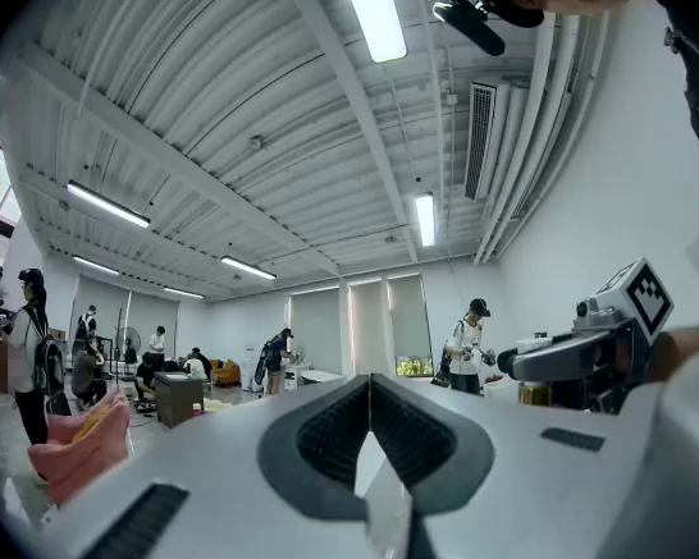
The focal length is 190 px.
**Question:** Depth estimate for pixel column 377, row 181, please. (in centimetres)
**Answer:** roughly 201.0 centimetres

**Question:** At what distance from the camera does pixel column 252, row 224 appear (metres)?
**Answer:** roughly 2.322 metres

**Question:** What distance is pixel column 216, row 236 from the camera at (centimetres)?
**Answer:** roughly 285.7 centimetres

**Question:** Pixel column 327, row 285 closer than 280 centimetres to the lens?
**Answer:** no

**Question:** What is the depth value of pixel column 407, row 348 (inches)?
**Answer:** roughly 146.0 inches

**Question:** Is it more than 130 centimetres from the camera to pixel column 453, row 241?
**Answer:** yes

